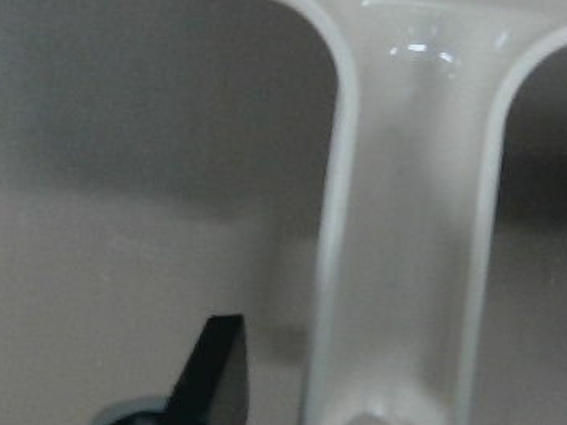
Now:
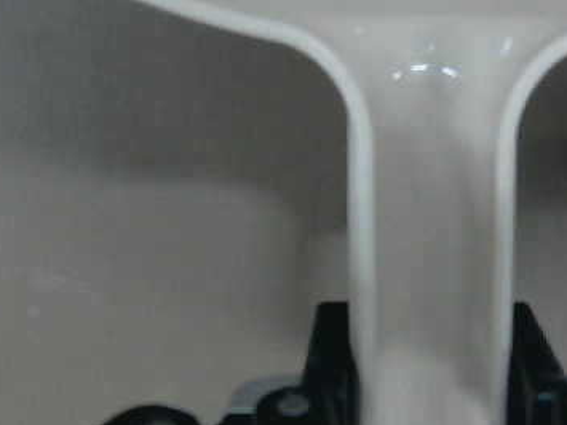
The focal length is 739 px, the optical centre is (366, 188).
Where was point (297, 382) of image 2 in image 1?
on the gripper
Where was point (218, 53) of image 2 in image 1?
hidden
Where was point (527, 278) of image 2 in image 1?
out of view
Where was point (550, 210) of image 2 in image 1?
out of view
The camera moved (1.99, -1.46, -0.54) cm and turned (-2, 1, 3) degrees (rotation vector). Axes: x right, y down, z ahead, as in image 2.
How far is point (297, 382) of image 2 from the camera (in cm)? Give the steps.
Same point in image 1: it moves with the camera, so can't triangulate
Depth ~ 11.7 cm
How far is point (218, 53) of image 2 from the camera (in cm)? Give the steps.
Same point in image 1: hidden, so can't triangulate
Depth ~ 19.9 cm
